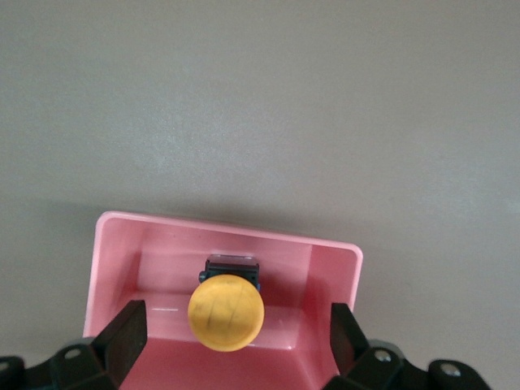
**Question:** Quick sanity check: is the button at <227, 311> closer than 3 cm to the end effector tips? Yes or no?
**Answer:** Yes

